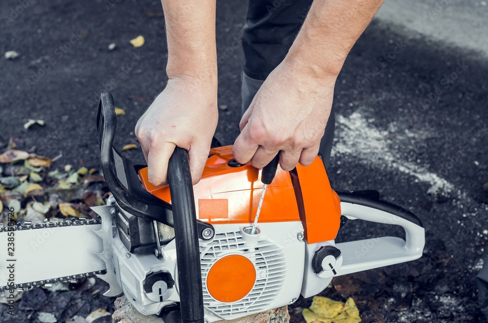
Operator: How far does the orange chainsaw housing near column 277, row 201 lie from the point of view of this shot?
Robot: Its depth is about 0.722 m.
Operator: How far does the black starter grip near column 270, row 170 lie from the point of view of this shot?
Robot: Its depth is about 0.698 m.
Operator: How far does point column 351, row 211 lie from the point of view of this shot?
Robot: Its depth is about 0.812 m.
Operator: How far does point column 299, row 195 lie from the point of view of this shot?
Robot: Its depth is about 0.740 m.
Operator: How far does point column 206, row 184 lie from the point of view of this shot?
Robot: Its depth is about 0.697 m.
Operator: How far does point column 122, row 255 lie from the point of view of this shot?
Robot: Its depth is about 0.705 m.
